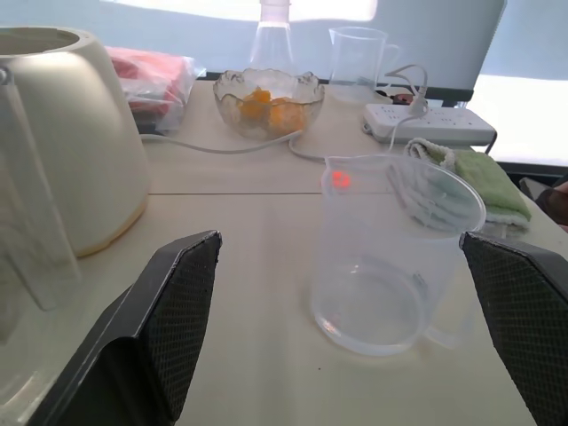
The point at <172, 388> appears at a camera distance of 2.6 inches.
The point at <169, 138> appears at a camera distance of 17.5 inches.
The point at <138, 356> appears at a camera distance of 2.3 inches.
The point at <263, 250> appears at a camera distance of 12.0 inches.
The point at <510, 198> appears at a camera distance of 14.1 inches.
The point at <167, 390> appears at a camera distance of 2.5 inches.
